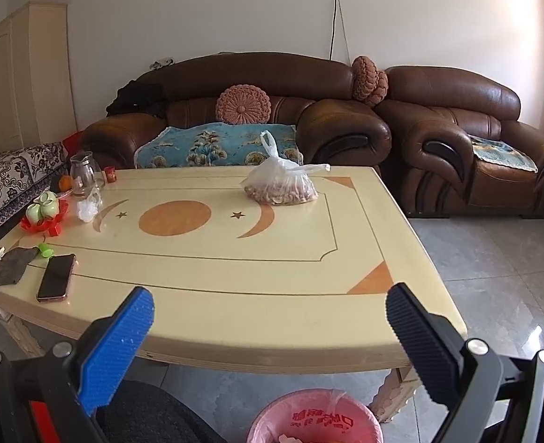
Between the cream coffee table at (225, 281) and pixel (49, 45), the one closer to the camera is the cream coffee table at (225, 281).
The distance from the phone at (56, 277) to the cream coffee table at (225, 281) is 0.40 meters.
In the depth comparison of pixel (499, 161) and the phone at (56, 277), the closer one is the phone at (56, 277).
